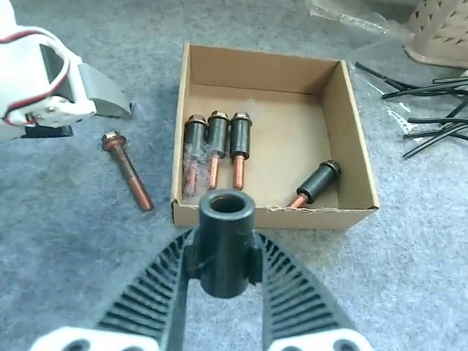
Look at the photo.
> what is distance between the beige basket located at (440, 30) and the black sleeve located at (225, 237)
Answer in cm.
40 centimeters
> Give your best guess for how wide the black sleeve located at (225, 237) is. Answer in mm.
23 millimeters
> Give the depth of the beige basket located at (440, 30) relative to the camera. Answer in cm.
37 centimeters
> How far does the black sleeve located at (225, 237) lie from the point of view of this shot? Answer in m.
0.11 meters
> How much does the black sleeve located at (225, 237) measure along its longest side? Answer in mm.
39 millimeters
